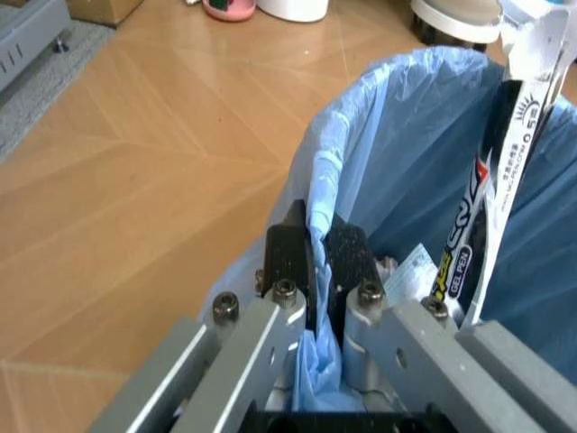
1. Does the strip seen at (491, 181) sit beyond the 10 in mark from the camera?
no
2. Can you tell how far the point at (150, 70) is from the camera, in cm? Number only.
86.7
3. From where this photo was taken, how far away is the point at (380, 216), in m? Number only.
0.239
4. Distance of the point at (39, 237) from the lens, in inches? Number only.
20.9
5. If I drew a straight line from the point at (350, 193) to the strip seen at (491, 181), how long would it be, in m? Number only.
0.080
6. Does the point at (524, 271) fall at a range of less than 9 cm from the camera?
no
